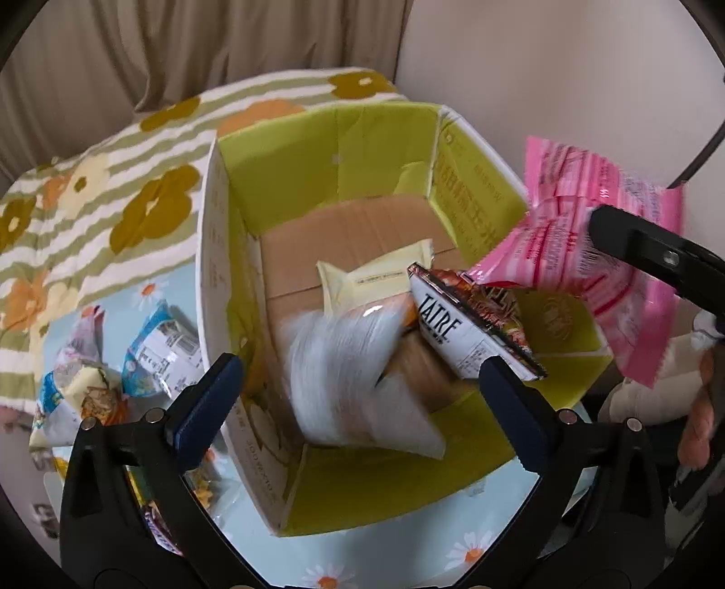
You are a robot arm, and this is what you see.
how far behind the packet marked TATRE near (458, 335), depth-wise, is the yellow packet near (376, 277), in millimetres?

approximately 58 millimeters

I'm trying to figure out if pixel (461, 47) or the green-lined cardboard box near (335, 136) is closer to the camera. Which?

the green-lined cardboard box near (335, 136)

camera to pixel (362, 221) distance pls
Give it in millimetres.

approximately 321 millimeters

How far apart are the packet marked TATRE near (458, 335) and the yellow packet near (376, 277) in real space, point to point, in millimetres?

approximately 87 millimeters

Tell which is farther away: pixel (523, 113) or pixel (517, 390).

pixel (523, 113)

